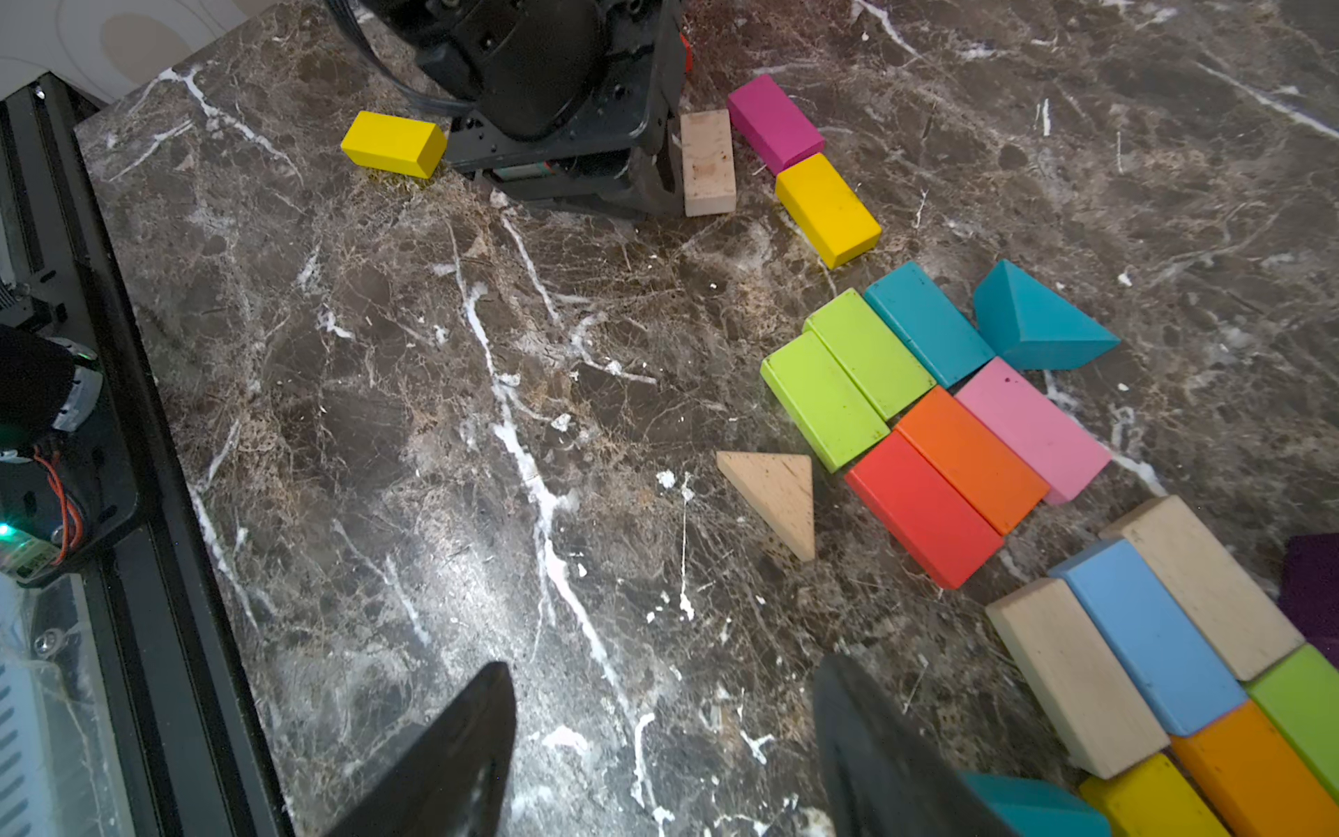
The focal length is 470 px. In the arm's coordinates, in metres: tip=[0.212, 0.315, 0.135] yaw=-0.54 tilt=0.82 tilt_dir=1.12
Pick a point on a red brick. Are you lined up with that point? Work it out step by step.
Red brick: pixel (925, 508)
Where the gripper would land, going straight down: (694, 638)
Gap right in the image ≈ 0.101 m
Gap up in the image ≈ 0.051 m
Image right, in the arm's axes = (cos(yaw), sin(yaw)) = (cos(-0.54), sin(-0.54)) = (0.858, -0.514)
Image up, in the arm's axes = (-sin(yaw), cos(yaw)) = (0.514, 0.858)
Move = gap right × image right + gap up × image up = 0.101 × (0.858, -0.514) + 0.051 × (0.514, 0.858) = (0.113, -0.008) m
Target = tip + move = (0.212, 0.315) + (0.113, -0.008) = (0.325, 0.307) m
Length of the move = √(0.113² + (-0.008)²) = 0.113 m
Lined up (within 0.02 m)? 0.113 ≥ 0.02, so no
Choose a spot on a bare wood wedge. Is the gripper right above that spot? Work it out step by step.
Bare wood wedge: pixel (777, 501)
Where the gripper would land, going straight down: (694, 638)
Gap right in the image ≈ 0.036 m
Gap up in the image ≈ 0.052 m
Image right, in the arm's axes = (cos(yaw), sin(yaw)) = (cos(-0.54), sin(-0.54)) = (0.858, -0.514)
Image up, in the arm's axes = (-sin(yaw), cos(yaw)) = (0.514, 0.858)
Move = gap right × image right + gap up × image up = 0.036 × (0.858, -0.514) + 0.052 × (0.514, 0.858) = (0.058, 0.026) m
Target = tip + move = (0.212, 0.315) + (0.058, 0.026) = (0.270, 0.341) m
Length of the move = √(0.058² + 0.026²) = 0.064 m
Lined up (within 0.02 m)? 0.064 ≥ 0.02, so no
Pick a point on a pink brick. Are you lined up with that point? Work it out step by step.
Pink brick: pixel (1031, 429)
Where the gripper would land, going straight down: (694, 638)
Gap right in the image ≈ 0.151 m
Gap up in the image ≈ 0.083 m
Image right, in the arm's axes = (cos(yaw), sin(yaw)) = (cos(-0.54), sin(-0.54)) = (0.858, -0.514)
Image up, in the arm's axes = (-sin(yaw), cos(yaw)) = (0.514, 0.858)
Move = gap right × image right + gap up × image up = 0.151 × (0.858, -0.514) + 0.083 × (0.514, 0.858) = (0.172, -0.006) m
Target = tip + move = (0.212, 0.315) + (0.172, -0.006) = (0.384, 0.309) m
Length of the move = √(0.172² + (-0.006)²) = 0.172 m
Lined up (within 0.02 m)? 0.172 ≥ 0.02, so no
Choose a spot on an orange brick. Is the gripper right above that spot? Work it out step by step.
Orange brick: pixel (971, 459)
Where the gripper would land, going straight down: (694, 638)
Gap right in the image ≈ 0.123 m
Gap up in the image ≈ 0.071 m
Image right, in the arm's axes = (cos(yaw), sin(yaw)) = (cos(-0.54), sin(-0.54)) = (0.858, -0.514)
Image up, in the arm's axes = (-sin(yaw), cos(yaw)) = (0.514, 0.858)
Move = gap right × image right + gap up × image up = 0.123 × (0.858, -0.514) + 0.071 × (0.514, 0.858) = (0.142, -0.002) m
Target = tip + move = (0.212, 0.315) + (0.142, -0.002) = (0.354, 0.313) m
Length of the move = √(0.142² + (-0.002)²) = 0.142 m
Lined up (within 0.02 m)? 0.142 ≥ 0.02, so no
